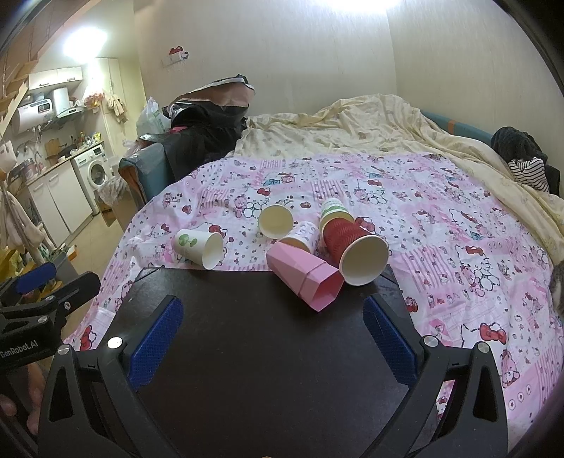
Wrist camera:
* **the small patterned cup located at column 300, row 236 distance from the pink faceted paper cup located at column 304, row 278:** 0.09 meters
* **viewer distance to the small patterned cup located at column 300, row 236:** 0.36 meters
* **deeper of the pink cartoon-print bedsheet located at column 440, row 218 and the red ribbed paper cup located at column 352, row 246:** the pink cartoon-print bedsheet
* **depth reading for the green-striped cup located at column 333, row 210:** 0.42 meters
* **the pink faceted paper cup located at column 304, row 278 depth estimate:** 0.29 meters
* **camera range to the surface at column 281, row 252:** 0.34 meters
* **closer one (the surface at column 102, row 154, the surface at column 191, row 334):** the surface at column 191, row 334
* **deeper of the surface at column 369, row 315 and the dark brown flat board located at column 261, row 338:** the dark brown flat board located at column 261, row 338
